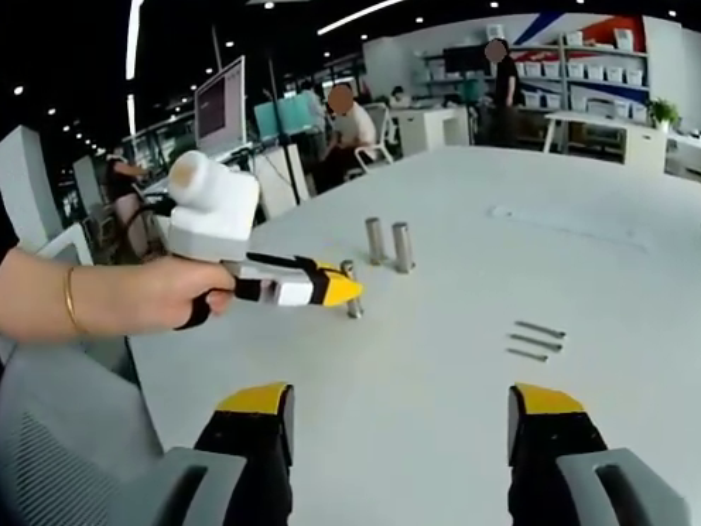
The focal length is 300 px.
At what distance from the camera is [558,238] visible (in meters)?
0.368

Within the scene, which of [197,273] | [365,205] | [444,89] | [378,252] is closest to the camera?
[197,273]

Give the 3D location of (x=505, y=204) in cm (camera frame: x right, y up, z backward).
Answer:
(29.1, 11.1, -50.7)

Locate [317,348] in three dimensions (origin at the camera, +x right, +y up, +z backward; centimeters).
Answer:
(-3.5, -8.7, -29.7)

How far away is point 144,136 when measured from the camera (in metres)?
4.033

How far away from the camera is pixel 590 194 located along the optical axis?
1.563 ft

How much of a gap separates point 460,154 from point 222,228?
0.924 m

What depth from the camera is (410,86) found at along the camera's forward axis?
5.277 metres

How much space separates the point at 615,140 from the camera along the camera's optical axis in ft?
7.944

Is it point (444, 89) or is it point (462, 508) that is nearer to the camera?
point (462, 508)

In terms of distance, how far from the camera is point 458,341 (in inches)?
10.34

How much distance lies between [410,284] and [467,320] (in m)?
0.092

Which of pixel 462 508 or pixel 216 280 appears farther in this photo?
pixel 216 280

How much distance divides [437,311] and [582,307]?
0.538ft

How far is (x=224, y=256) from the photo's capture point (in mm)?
207

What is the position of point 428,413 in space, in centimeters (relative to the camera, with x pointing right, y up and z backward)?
(5.8, -11.8, -20.7)

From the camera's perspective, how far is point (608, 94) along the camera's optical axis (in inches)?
109.30

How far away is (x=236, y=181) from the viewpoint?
201 mm

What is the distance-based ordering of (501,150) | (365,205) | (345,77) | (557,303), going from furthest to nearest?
1. (345,77)
2. (501,150)
3. (365,205)
4. (557,303)

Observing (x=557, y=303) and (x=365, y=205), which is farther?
(x=365, y=205)

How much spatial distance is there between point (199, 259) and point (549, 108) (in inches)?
213.82

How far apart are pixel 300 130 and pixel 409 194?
1.457m

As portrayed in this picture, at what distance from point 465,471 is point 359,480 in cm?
7.3
